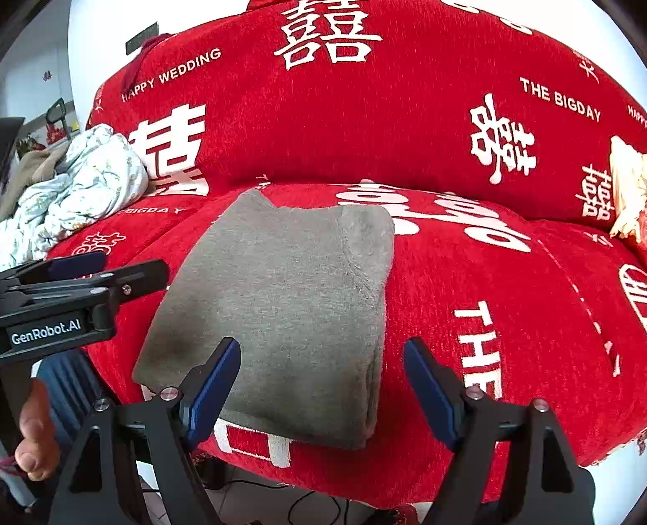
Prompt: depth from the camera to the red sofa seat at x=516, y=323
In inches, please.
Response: 8 in

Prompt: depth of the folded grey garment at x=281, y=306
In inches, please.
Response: 7 in

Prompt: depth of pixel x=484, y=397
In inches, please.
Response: 3 in

